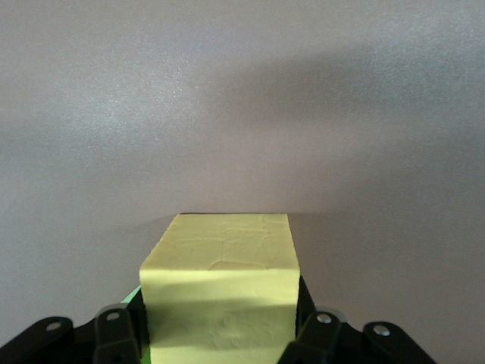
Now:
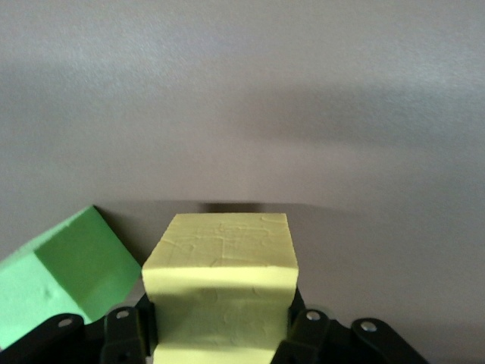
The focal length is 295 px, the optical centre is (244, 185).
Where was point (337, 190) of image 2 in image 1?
[423, 195]
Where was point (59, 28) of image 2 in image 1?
[87, 97]
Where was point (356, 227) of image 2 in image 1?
[455, 232]
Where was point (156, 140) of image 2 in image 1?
[208, 188]
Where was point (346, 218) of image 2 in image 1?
[441, 224]
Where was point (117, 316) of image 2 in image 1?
on the gripper
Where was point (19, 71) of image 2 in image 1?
[56, 152]
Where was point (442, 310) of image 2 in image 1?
out of view
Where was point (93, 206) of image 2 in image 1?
hidden
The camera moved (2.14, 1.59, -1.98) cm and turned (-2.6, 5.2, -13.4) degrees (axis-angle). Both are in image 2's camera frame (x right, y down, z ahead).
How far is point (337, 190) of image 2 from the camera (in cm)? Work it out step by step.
Match in image 1: (423, 195)
Lens distortion: small
Without the rotation = (423, 195) rotated by (2.6, -5.2, 13.4) degrees = (383, 218)
Parallax in x = 383 − 337 = 46 px
Pixels from centre = 383 − 244 = 139 px
Depth = (focal length × move right − pixels from centre × move ahead) / parallax = (295 × 2.14 − 139 × (-1.98)) / 46 = (631.3 − (-275.22)) / 46 = 906.52 / 46 = 19.7 cm
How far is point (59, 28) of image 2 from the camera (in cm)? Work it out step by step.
Match in image 1: (87, 97)
Lens distortion: small
Without the rotation = (87, 97) rotated by (2.6, -5.2, 13.4) degrees = (76, 37)
Parallax in x = 76 − 59 = 17 px
Pixels from centre = 76 − 244 = -168 px
Depth = (focal length × move right − pixels from centre × move ahead) / parallax = (295 × 2.14 − (-168) × (-1.98)) / 17 = (631.3 − 332.64) / 17 = 298.66 / 17 = 17.6 cm
